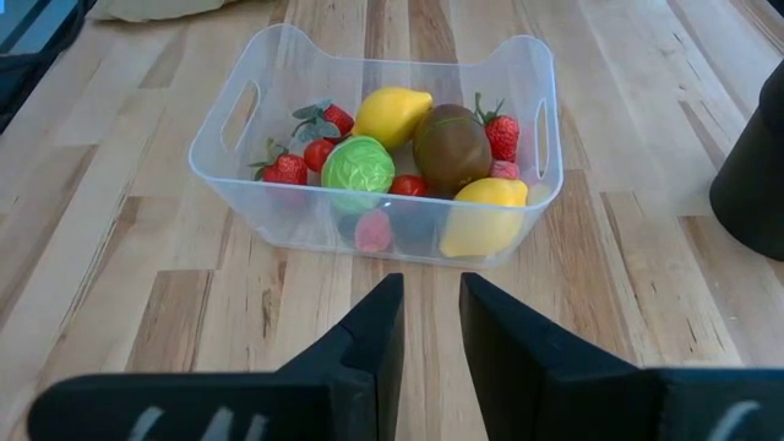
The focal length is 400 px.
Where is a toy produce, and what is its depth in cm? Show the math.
Location: (453, 157)
Endpoints: (416, 165), (482, 130)
Size in the image = √((482 - 416)² + (165 - 130)²) = 75 px
Real size ≈ 4.9 cm
Distance = focal length × real size / size in the image = 400 × 4.9 / 75 = 26.1 cm
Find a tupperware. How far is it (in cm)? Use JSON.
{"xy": [295, 75], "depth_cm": 31.8}
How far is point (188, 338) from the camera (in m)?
0.241
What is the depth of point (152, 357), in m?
0.236
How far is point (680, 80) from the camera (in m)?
0.349
